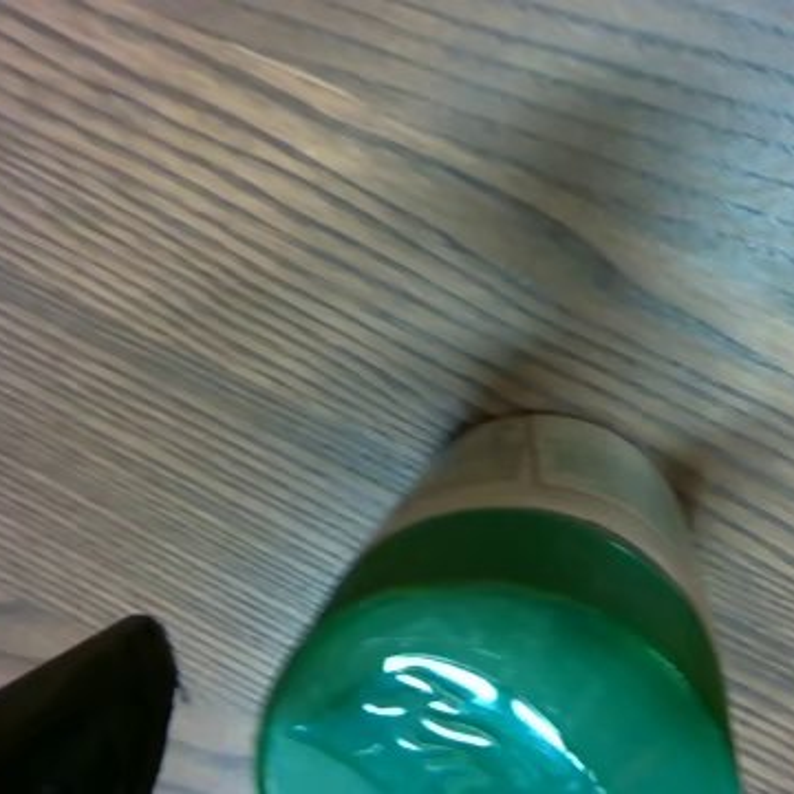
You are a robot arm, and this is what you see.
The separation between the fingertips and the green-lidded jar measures 0.011 m.
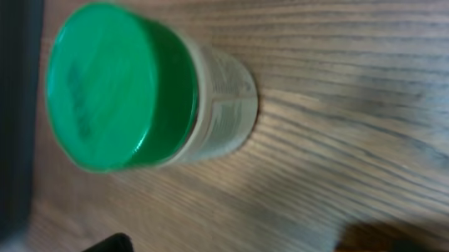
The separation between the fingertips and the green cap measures 0.076 m.
